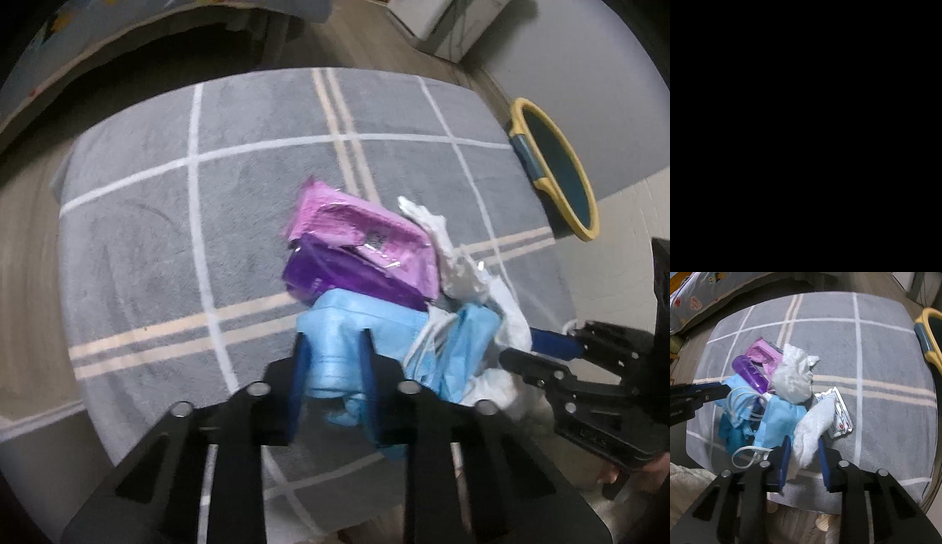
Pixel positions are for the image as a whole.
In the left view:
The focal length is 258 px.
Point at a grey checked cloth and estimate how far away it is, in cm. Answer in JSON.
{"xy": [138, 233], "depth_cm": 13.9}
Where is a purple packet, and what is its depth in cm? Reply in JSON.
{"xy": [347, 275], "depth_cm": 14.6}
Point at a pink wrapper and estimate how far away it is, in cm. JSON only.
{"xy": [364, 233], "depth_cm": 16.8}
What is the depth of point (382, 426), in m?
0.065
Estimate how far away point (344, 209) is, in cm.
15.9
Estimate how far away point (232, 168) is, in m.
0.165
